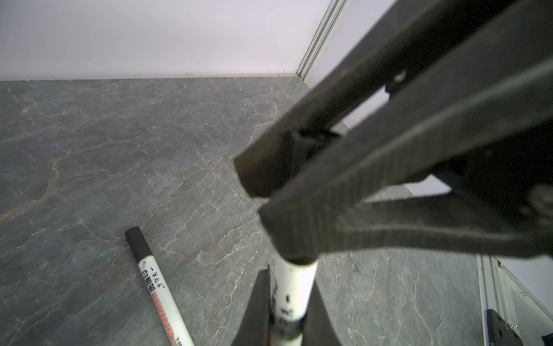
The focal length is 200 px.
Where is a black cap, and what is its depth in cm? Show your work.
Pixel: (140, 250)
Opposite edges: (130, 228), (144, 257)
Apparent size = sqrt((144 - 130)^2 + (257 - 228)^2) = 32 px
Physical size ≈ 3.2 cm
Depth = focal length * physical size / apparent size = 200 * 3.2 / 32 = 20.0 cm
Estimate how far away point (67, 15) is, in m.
0.253
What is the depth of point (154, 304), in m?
0.181
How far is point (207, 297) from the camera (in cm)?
20.3
